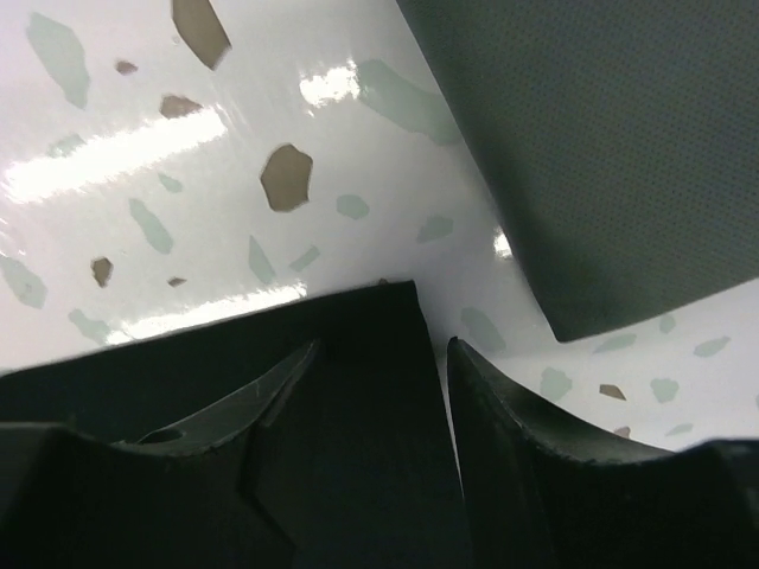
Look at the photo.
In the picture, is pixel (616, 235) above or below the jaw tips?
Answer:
above
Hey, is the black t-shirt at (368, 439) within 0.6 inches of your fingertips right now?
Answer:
no
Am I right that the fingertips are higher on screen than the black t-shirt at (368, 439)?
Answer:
yes
